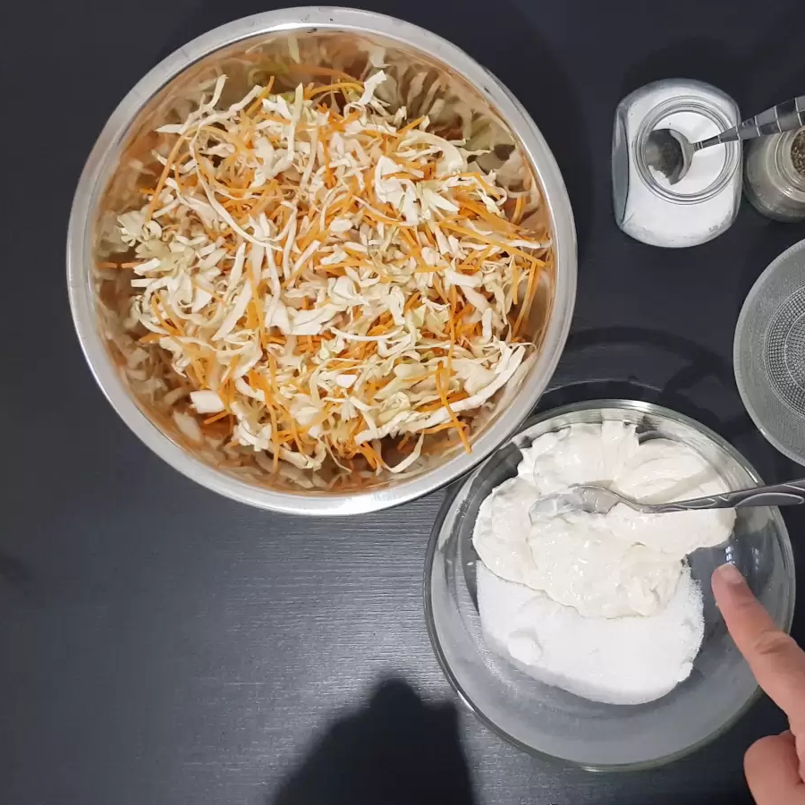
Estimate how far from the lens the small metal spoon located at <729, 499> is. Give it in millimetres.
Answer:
379 mm, roughly.
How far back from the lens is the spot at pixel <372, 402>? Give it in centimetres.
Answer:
The spot at pixel <372, 402> sits about 39.3 cm away.
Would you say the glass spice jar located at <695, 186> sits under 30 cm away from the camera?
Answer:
nope
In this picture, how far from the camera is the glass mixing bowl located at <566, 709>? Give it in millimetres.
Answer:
I'd say 433 mm.
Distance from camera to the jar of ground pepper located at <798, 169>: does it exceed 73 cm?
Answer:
nope
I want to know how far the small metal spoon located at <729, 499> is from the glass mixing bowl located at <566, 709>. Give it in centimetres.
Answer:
roughly 13.5 cm
